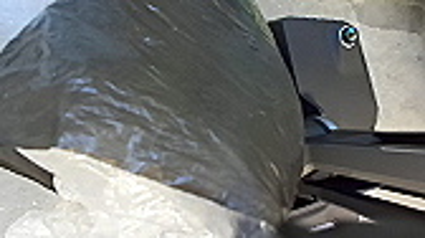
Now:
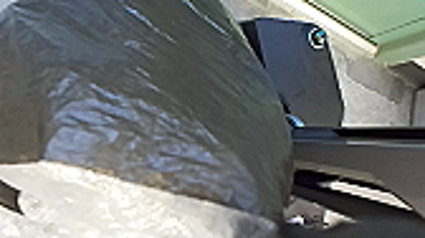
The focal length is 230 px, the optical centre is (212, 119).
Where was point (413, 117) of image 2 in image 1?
out of view
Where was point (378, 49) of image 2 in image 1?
out of view
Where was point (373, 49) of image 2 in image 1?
out of view
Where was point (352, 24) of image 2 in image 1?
out of view
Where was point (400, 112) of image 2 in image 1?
out of view
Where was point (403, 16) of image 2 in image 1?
out of view
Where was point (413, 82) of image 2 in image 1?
out of view
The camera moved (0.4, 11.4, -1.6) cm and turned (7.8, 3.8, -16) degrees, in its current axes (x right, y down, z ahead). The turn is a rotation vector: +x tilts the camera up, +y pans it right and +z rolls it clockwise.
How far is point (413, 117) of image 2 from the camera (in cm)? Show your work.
Same point in image 1: out of view, so can't triangulate
Estimated depth ≈ 131.2 cm
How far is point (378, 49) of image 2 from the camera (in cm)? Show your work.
Same point in image 1: out of view, so can't triangulate
Estimated depth ≈ 122.6 cm
